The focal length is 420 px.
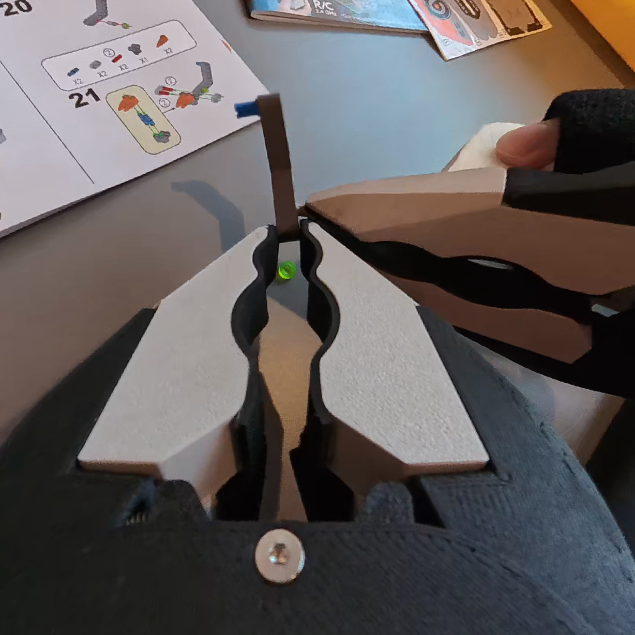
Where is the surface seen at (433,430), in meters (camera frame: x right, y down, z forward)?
(0.019, 0.018, 0.073)

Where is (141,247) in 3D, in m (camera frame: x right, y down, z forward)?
(-0.072, -0.030, 0.163)

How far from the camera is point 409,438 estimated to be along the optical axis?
72mm

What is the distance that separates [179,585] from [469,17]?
0.353 metres

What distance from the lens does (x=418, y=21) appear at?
0.256m

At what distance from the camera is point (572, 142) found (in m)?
0.109

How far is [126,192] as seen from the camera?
0.165 metres

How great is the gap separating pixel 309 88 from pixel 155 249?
0.125 m

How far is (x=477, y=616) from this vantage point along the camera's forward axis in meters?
0.051

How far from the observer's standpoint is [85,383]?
7.7 cm

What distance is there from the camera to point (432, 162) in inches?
9.22

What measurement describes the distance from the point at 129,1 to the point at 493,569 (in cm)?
25.2

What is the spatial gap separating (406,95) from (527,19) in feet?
0.522

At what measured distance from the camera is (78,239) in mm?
154

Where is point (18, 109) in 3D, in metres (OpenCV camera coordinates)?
(-0.120, -0.083, 0.149)

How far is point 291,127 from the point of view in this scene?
0.665 feet
